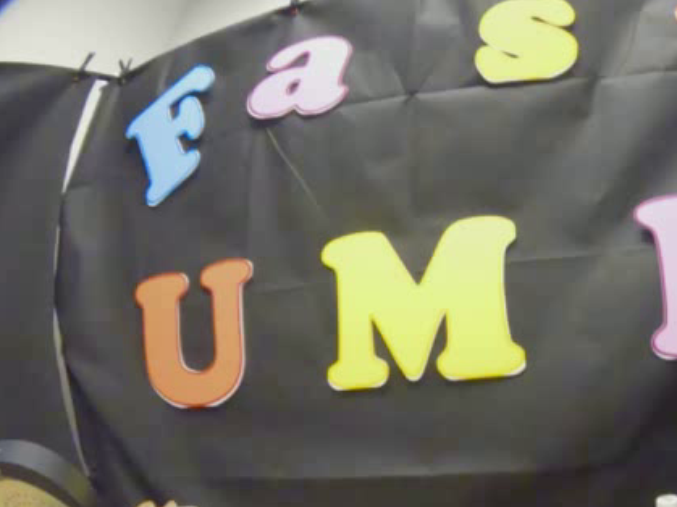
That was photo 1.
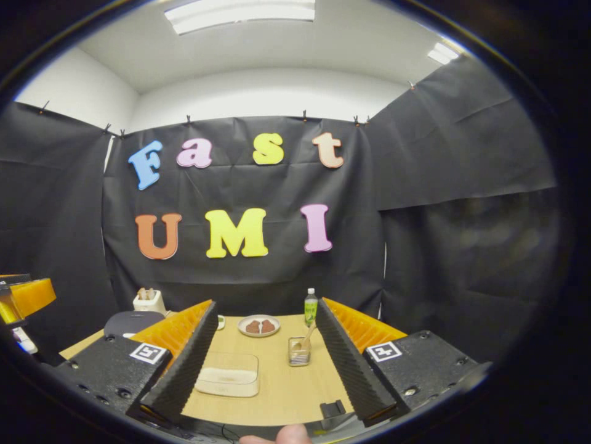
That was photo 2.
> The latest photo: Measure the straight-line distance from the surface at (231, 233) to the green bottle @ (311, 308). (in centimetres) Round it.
63cm.
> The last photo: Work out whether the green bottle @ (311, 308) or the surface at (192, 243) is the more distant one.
The surface at (192, 243).
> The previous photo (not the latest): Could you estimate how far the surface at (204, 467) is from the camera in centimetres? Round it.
96cm.
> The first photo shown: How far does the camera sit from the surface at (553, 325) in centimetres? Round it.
75cm.
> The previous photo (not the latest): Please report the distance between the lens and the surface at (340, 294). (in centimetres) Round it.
94cm.
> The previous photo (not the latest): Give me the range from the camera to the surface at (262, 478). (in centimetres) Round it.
91cm.
